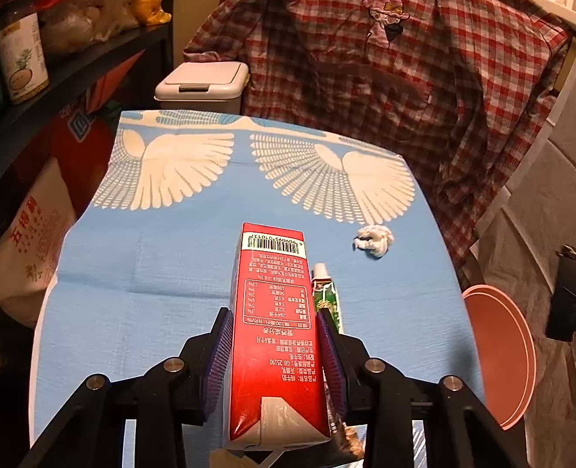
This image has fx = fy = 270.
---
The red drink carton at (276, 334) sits 11cm from the camera.
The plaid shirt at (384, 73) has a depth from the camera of 52cm.
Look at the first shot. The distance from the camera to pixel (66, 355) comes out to 16cm.
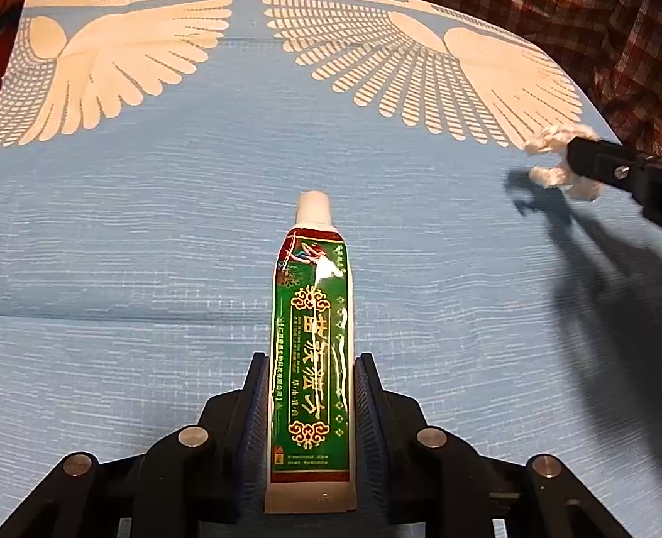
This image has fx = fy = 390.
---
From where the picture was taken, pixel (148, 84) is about 19cm away.
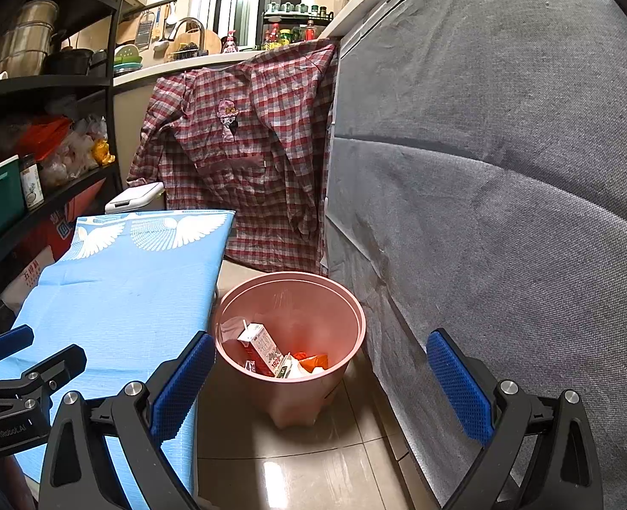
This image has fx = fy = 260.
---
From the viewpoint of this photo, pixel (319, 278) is 50cm away.
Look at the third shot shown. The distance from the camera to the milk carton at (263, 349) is 48cm.
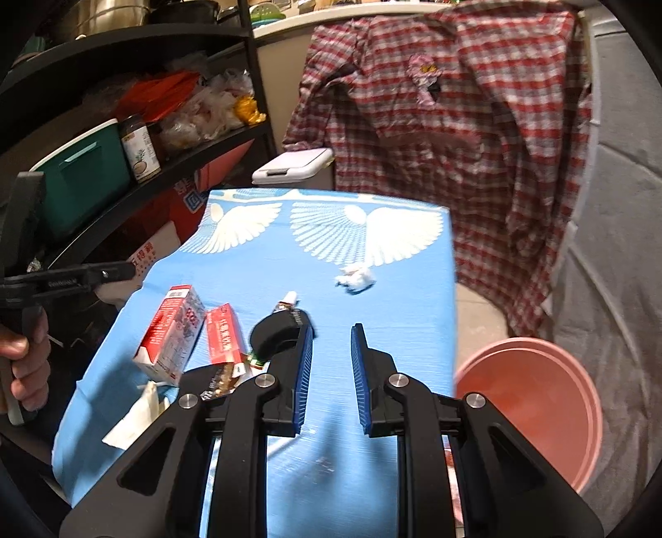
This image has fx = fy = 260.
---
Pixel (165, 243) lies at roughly 52cm from the camera.
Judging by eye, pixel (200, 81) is 62cm from the camera.
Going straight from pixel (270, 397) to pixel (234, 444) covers 2cm.
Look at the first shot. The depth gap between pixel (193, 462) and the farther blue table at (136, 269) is 9cm.
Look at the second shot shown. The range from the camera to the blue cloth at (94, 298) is 13cm.
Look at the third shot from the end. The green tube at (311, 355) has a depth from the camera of 12cm.
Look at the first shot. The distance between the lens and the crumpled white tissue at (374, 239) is 30cm.
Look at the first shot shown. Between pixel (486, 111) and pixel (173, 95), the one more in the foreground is pixel (486, 111).
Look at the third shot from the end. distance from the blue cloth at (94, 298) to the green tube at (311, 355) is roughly 8cm
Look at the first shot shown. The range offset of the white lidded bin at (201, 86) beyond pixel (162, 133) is 12cm.
